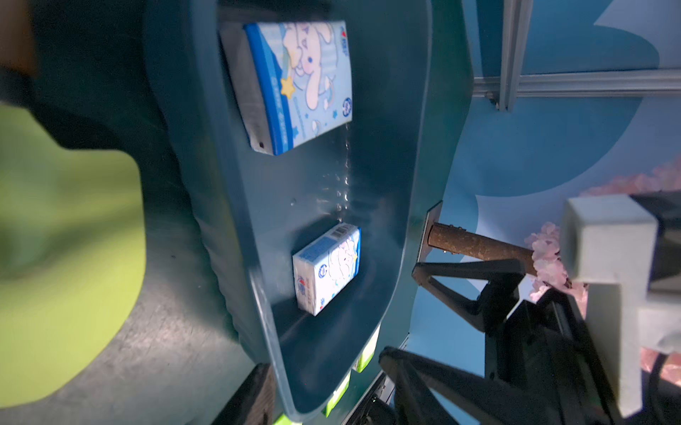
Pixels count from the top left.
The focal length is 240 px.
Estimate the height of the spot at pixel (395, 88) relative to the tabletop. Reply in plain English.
It's 5.1 cm up.
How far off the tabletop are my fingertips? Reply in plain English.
The tips are 9.4 cm up.
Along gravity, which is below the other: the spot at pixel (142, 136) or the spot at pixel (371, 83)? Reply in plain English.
It's the spot at pixel (142, 136).
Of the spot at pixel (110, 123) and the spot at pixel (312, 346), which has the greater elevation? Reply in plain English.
It's the spot at pixel (312, 346).
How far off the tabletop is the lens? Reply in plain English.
It's 13.0 cm up.
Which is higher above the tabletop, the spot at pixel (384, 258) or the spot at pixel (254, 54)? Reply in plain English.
It's the spot at pixel (384, 258).
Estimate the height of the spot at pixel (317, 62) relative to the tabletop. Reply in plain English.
Its height is 2.9 cm.
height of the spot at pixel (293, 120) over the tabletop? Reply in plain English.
It's 2.9 cm up.
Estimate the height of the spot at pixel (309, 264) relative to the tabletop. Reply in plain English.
It's 2.4 cm up.
